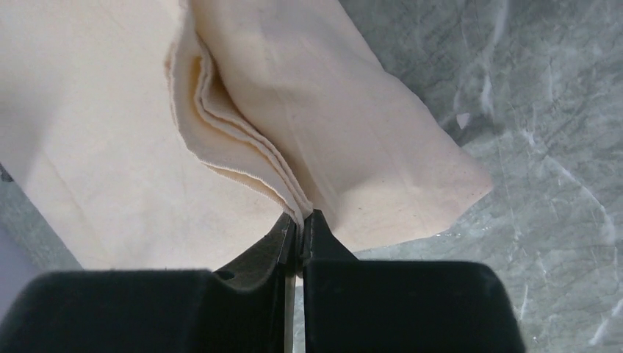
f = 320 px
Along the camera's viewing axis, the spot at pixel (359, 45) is 8 inches out.
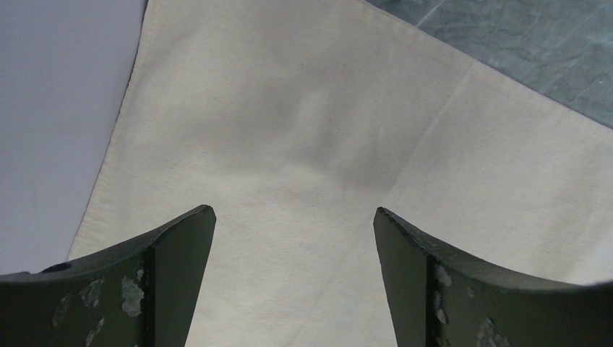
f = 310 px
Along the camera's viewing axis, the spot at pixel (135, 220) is 8 inches out.
